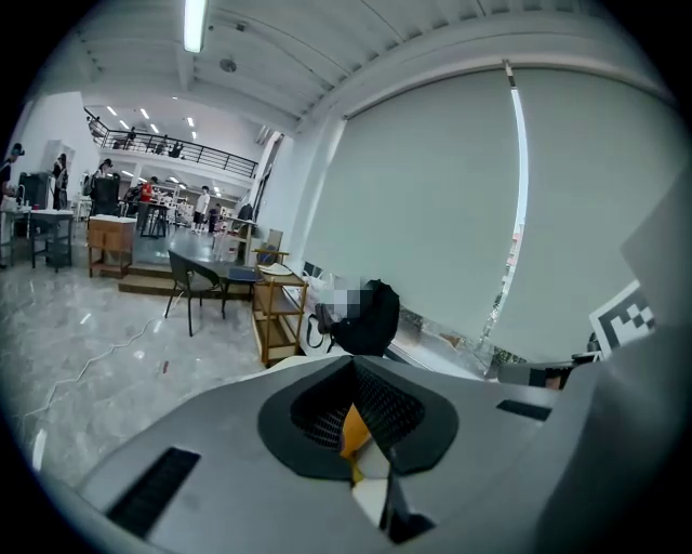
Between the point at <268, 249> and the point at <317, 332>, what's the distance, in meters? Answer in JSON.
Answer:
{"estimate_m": 1.559}
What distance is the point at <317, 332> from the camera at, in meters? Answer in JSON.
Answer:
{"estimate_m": 1.087}
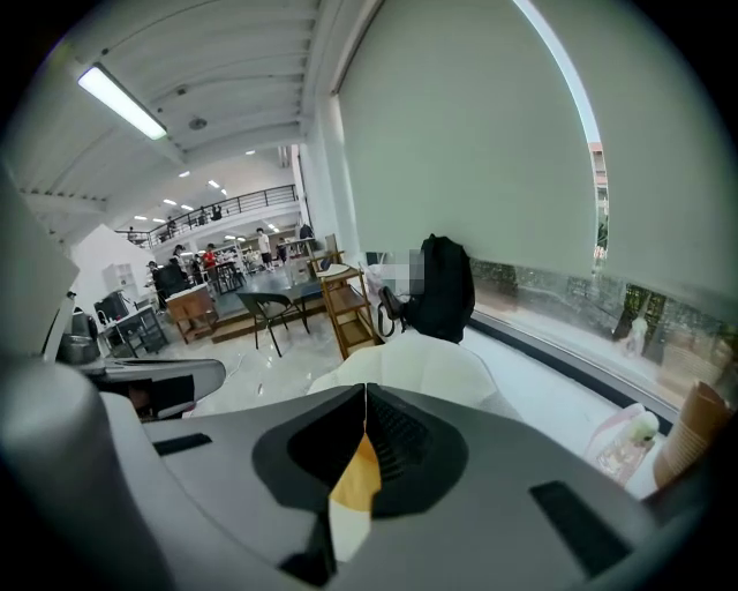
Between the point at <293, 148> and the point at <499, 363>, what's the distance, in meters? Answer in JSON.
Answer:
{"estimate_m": 7.358}
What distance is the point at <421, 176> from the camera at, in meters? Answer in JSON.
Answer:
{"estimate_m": 0.750}
